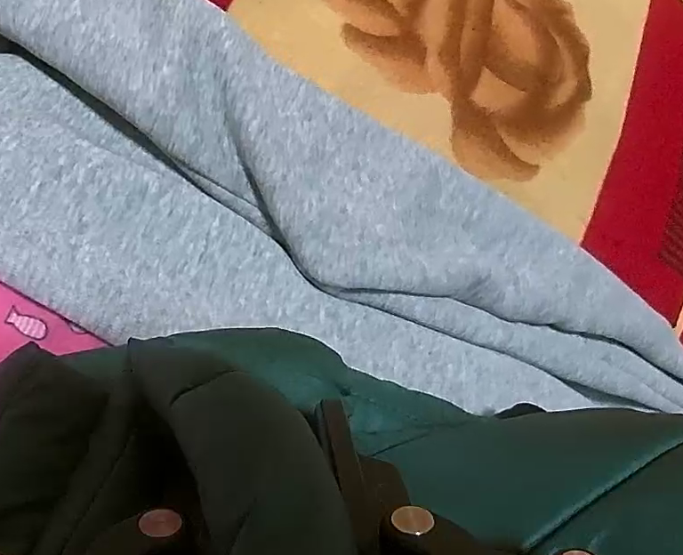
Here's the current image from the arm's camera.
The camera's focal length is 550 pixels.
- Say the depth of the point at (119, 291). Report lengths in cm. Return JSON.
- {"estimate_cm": 16.5}
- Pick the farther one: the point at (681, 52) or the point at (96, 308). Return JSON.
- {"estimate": "point at (681, 52)"}
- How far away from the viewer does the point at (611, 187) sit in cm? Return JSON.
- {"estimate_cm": 35.1}
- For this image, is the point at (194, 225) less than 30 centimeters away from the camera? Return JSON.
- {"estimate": true}
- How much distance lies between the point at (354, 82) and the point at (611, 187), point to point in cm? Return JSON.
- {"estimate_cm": 19.5}
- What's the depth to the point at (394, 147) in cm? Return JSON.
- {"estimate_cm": 28.0}
